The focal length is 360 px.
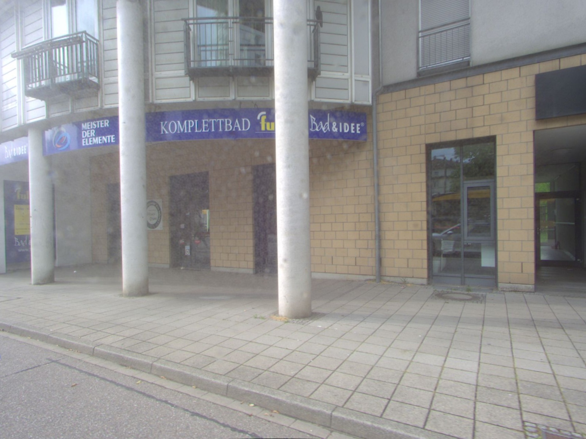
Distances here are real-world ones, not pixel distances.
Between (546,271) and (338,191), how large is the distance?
6.03 meters

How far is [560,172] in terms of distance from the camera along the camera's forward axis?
13945 millimetres

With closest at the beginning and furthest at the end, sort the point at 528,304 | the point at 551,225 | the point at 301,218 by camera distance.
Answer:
the point at 301,218
the point at 528,304
the point at 551,225

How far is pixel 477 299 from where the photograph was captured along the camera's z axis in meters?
6.52

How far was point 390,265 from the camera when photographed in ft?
27.2

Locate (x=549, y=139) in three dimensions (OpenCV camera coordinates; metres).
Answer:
(5.29, -1.59, 7.76)

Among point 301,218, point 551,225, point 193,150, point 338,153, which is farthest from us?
point 551,225

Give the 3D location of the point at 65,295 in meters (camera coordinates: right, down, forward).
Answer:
(-4.70, 1.51, 7.18)

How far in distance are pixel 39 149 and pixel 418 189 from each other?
932cm

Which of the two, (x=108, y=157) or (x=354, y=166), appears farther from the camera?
(x=108, y=157)

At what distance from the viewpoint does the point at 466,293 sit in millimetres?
7167

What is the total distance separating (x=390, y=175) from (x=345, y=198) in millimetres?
1154

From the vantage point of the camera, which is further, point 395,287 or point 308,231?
point 395,287

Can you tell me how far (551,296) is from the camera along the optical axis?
682 cm

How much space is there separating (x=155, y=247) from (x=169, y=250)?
643mm

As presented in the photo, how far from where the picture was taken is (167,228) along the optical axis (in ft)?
38.7

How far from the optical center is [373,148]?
27.9 ft

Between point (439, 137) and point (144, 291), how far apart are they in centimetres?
686

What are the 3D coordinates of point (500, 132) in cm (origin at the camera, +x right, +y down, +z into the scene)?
(405, -164, 730)

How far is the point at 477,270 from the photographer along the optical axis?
9441 millimetres

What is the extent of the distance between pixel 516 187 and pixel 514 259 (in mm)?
1335

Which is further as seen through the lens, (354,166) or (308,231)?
(354,166)

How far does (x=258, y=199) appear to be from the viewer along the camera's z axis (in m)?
10.4
